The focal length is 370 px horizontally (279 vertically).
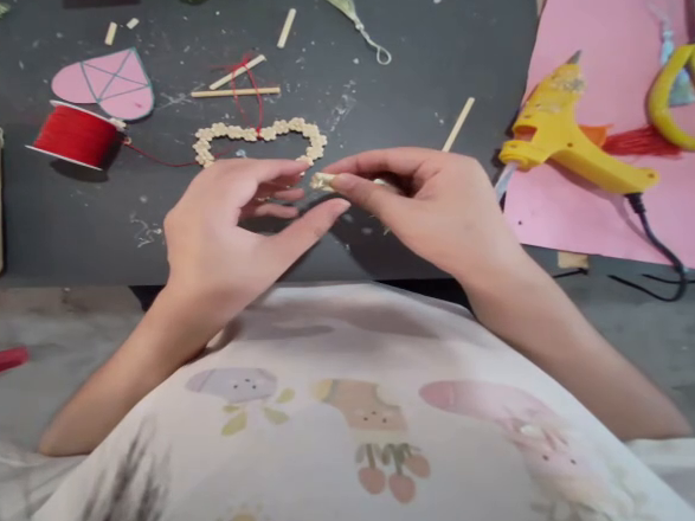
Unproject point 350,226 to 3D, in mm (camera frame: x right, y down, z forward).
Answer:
(0, -36, 293)

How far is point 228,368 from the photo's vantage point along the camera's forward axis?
0.199 metres

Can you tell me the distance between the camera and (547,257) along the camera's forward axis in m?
0.322

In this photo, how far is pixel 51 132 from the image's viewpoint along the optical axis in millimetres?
227

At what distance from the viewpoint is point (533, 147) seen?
0.937 feet

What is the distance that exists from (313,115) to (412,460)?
0.292 meters

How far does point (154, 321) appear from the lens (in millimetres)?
217

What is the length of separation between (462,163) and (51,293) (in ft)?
3.927

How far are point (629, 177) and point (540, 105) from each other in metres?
0.094

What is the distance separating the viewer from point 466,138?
0.301 metres

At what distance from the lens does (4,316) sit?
37.92 inches

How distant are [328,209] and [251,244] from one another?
1.90 inches

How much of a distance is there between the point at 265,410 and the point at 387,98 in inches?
11.64

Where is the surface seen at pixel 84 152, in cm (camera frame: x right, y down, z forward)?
(-18.9, -10.3, 23.7)

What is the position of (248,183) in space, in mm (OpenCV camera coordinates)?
(-52, -53, 183)

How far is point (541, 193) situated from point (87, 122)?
0.346m

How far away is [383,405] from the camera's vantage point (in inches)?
7.61

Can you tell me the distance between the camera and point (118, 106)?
10.44 inches
